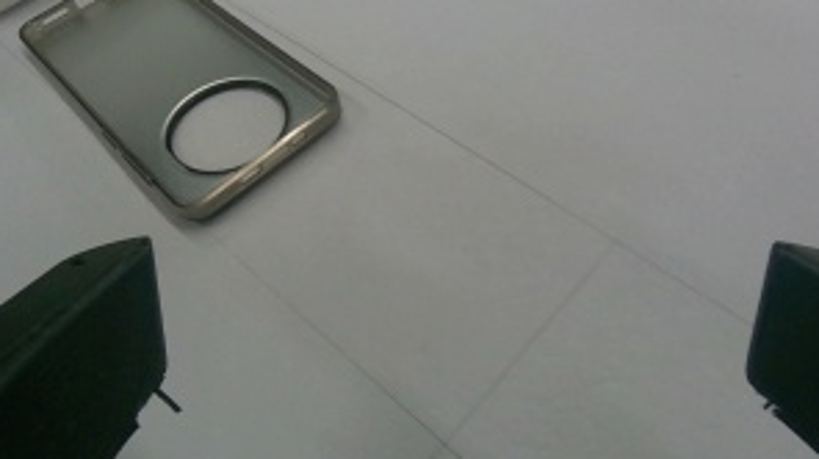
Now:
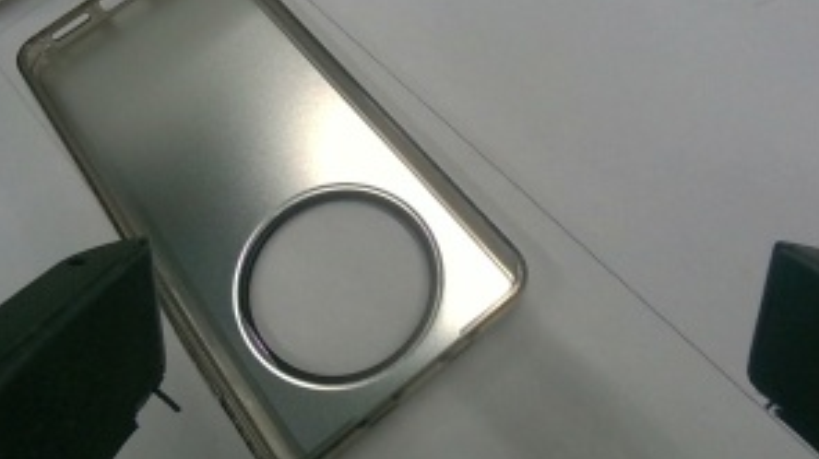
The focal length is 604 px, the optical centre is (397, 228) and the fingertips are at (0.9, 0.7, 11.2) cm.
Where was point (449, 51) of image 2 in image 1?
[300, 7]
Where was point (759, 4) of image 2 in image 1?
out of view
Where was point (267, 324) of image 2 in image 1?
[183, 154]
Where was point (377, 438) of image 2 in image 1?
[250, 204]
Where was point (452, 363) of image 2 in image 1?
[297, 154]
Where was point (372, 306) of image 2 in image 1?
[248, 135]
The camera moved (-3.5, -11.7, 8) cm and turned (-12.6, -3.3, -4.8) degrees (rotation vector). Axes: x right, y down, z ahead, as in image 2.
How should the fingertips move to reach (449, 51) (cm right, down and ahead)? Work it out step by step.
In image 1: (300, 7)
Lens distortion: small
Without the rotation = (300, 7) rotated by (12.6, 3.3, 4.8) degrees = (353, -164)
Shift in y = -164 - 51 = -215 px
Pixels from centre = -164 - 228 = -392 px
Depth = (focal length * move down - pixels from centre * move ahead) / shift = (604 * (-11.7) - (-392) * 8) / (-215) = (-7066.8 - (-3136)) / (-215) = -3930.8 / (-215) = 18.3 cm
Right of the camera = (x - centre x) * depth / focal length = (449 - 397) * 18.3 / 604 = 1.6 cm
Down from the camera = (y - centre y) * depth / focal length = (51 - 228) * 18.3 / 604 = -5.4 cm
Offset = (right, down, depth) - fingertips = (1.6, -5.4, 18.3) - (0.9, 0.7, 11.2) = (0.7, -6.1, 7.1) cm
Between the fingers? no
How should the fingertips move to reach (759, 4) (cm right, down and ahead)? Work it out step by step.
In image 1: out of view, so can't triangulate
Depth by eye ≈ 17.9 cm
Right of the camera ≈ 10.9 cm
Down from the camera ≈ -6.7 cm
Offset = (right, down, depth) - fingertips = (10.9, -6.7, 17.9) - (0.9, 0.7, 11.2) = (10.0, -7.4, 6.7) cm
Between the fingers? no
